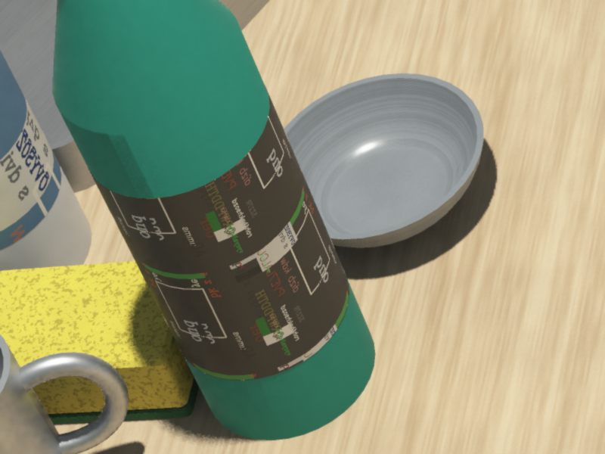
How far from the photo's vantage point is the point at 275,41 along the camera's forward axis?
4.168ft

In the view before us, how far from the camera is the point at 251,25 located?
1284mm

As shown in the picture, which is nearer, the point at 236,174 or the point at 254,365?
the point at 236,174

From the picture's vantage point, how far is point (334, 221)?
1.166 m

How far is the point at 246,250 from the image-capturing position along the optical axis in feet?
3.333

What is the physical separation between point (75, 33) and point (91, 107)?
0.096 ft

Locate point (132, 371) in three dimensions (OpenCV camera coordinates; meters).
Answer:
(-0.072, 0.061, 1.098)

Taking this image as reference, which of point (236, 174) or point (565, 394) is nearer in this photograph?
point (236, 174)

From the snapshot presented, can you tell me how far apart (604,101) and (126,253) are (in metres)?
0.229

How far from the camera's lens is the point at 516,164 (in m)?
1.163

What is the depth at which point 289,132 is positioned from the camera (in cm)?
118.0

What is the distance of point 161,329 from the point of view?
1104 millimetres

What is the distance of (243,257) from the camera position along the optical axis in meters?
1.017

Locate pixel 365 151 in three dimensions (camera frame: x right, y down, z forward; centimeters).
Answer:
(2.9, -3.4, 118.9)

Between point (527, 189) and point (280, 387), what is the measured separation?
0.520 feet

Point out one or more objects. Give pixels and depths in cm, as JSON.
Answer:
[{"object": "bowl", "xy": [386, 155], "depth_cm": 118.6}]

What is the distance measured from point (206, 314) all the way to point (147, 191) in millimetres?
72

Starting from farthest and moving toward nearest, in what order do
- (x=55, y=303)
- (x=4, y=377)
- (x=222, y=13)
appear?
(x=55, y=303), (x=4, y=377), (x=222, y=13)
